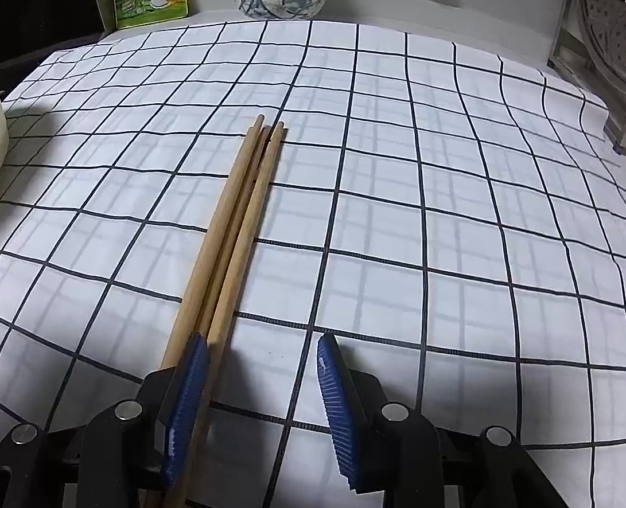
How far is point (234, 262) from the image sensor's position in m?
0.15

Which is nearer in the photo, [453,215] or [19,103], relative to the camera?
[453,215]

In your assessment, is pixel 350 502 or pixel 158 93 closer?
pixel 350 502

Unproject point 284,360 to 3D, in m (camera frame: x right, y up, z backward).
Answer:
(-0.010, -0.040, -0.129)

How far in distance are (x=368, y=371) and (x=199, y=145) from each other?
165 millimetres

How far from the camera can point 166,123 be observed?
0.22 m

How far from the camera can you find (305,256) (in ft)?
0.52

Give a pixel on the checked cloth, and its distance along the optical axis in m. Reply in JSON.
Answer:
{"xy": [432, 215], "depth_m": 0.177}

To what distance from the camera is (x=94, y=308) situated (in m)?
0.14

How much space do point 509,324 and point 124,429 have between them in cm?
15.3

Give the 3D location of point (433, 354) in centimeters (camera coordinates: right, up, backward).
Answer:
(4.9, -4.0, -13.2)

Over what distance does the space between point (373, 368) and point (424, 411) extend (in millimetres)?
27

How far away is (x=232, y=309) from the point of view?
5.46 inches

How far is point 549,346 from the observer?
0.438 ft

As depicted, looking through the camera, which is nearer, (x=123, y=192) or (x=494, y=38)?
(x=123, y=192)

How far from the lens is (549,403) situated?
117mm

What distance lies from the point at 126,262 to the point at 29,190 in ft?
0.40

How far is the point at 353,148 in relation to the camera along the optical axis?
0.677 ft
